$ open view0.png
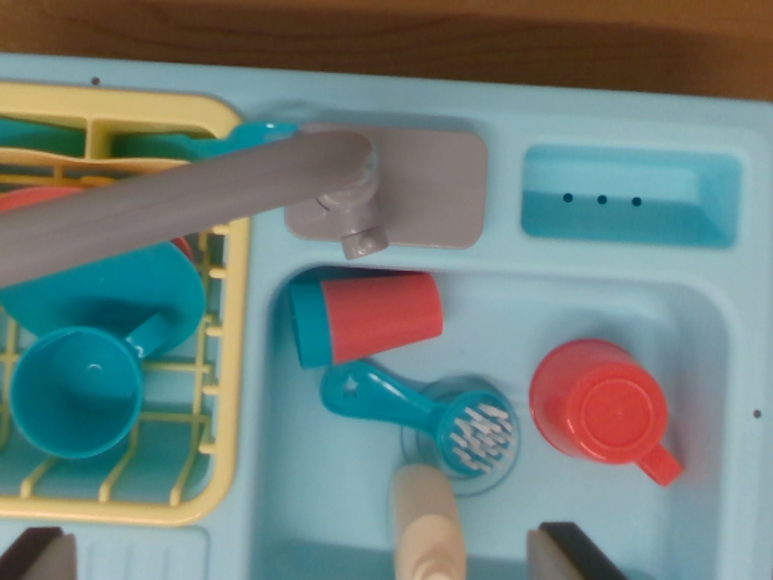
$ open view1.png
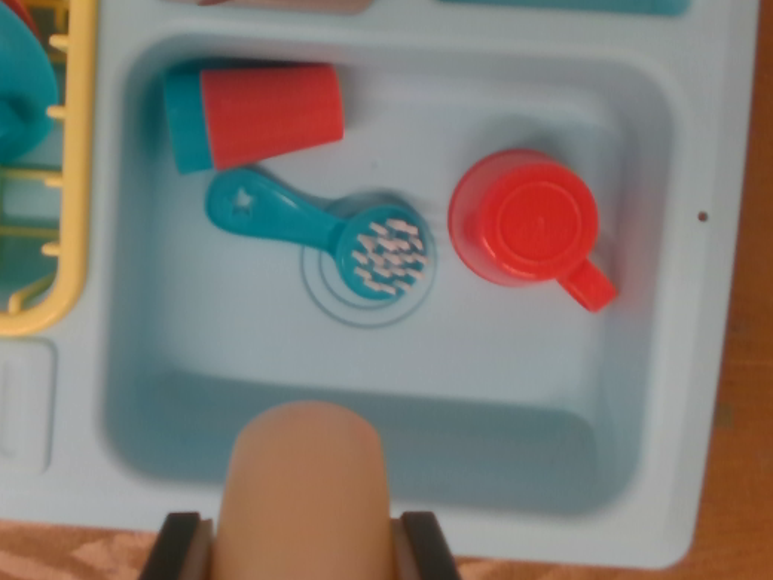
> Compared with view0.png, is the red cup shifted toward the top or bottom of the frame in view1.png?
top
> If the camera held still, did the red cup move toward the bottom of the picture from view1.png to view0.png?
yes
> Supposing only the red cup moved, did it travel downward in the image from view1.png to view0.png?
yes
